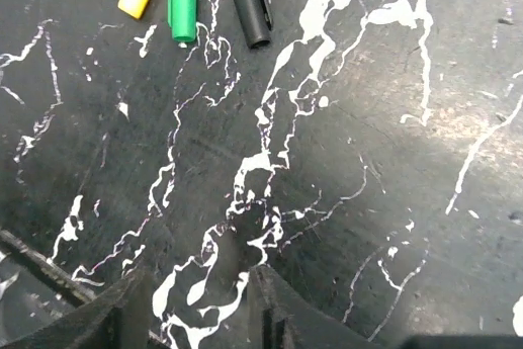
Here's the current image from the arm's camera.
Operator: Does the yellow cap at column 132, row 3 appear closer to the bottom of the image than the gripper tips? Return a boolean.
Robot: False.
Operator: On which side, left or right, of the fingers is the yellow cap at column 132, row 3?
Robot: Left.
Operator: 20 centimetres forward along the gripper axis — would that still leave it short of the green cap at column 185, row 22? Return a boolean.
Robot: False
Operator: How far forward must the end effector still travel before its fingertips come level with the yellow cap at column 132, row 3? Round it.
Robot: 0.13 metres.
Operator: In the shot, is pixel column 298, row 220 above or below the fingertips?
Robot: Above.
